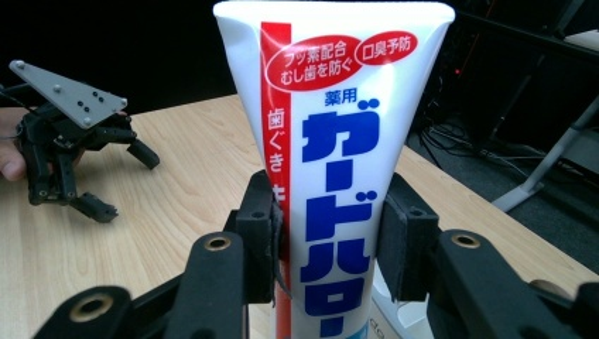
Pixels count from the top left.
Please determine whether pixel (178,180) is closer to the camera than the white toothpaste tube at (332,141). Nope.
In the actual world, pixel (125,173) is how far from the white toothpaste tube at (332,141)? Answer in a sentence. Going straight from pixel (125,173) to the white toothpaste tube at (332,141) covers 15.6 in.
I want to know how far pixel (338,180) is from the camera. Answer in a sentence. Along the camera's viewing axis, pixel (338,180) is 3.1 in out.
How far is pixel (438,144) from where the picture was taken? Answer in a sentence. The depth of pixel (438,144) is 72.7 in.
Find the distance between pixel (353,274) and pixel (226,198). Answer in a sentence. Between pixel (353,274) and pixel (226,198), the distance is 12.3 in.
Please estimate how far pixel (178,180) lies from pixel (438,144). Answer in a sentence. The real-world distance between pixel (178,180) and pixel (438,144) is approximately 69.5 in.
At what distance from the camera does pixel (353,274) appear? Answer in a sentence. From the viewpoint of this photo, pixel (353,274) is 3.6 in away.
